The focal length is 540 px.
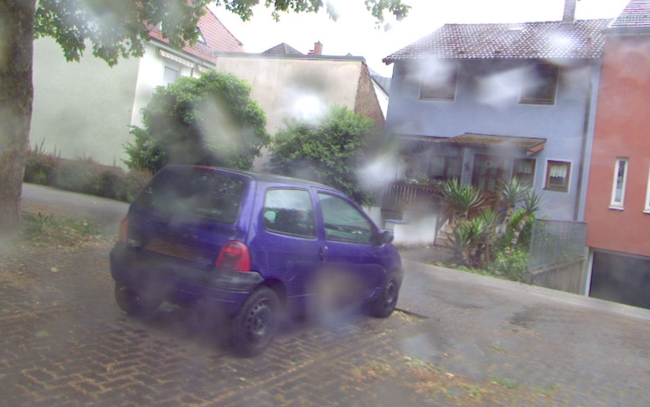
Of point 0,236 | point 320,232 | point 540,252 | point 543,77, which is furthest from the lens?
point 543,77

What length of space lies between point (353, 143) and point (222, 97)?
4452 millimetres

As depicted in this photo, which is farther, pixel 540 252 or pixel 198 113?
pixel 198 113

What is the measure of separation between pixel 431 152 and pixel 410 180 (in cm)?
226

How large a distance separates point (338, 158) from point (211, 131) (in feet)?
13.8

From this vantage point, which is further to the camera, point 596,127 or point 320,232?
point 596,127

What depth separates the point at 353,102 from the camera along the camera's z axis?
2083 centimetres

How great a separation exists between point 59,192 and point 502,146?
13.3 meters

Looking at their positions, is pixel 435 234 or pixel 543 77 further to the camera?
pixel 543 77

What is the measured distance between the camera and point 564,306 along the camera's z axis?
8.21 meters

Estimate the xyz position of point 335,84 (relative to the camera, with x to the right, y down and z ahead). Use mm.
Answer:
(449, -4514, 21240)

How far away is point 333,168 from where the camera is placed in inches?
682

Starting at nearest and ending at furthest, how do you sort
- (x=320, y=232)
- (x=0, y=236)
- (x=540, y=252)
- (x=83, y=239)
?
(x=320, y=232), (x=0, y=236), (x=83, y=239), (x=540, y=252)

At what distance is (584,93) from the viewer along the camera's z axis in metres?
15.6

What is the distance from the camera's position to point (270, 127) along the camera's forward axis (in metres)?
22.6

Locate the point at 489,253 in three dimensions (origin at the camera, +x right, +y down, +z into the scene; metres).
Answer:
(3.57, 1.05, 11.62)

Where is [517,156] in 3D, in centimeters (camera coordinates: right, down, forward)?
(605, -141, 1661)

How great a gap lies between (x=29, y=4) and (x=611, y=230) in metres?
14.7

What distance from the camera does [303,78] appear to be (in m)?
22.0

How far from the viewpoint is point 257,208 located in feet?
14.7

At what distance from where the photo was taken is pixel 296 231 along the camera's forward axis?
5073 millimetres

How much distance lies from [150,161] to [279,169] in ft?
22.7

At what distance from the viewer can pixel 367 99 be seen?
21.6 meters
